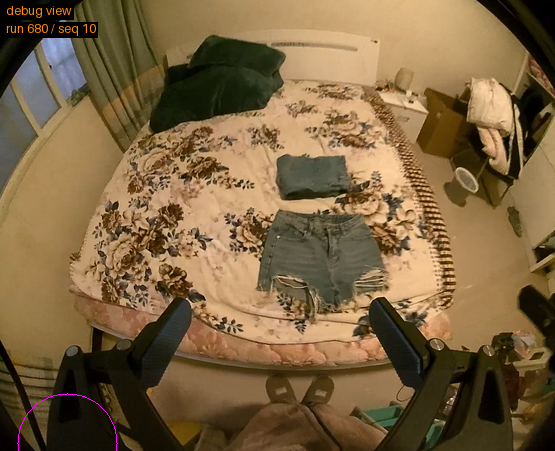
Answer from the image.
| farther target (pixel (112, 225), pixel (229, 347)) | Pixel (112, 225). |
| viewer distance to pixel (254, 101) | 1178mm. |
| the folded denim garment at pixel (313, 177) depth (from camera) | 841mm. |
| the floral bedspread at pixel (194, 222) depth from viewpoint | 801mm. |
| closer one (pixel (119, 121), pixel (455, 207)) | Pixel (119, 121). |
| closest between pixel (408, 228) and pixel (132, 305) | Pixel (132, 305). |
